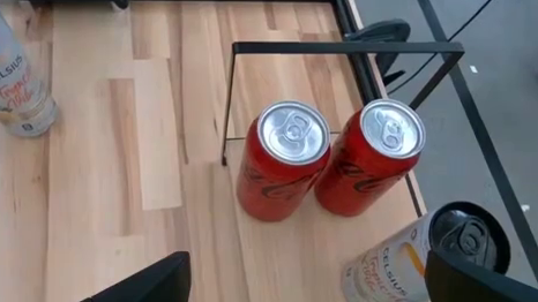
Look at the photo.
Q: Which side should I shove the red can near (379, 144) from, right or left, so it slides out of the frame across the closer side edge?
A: left
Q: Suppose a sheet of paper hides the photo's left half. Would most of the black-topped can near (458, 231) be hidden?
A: no
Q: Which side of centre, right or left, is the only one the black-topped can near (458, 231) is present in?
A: right
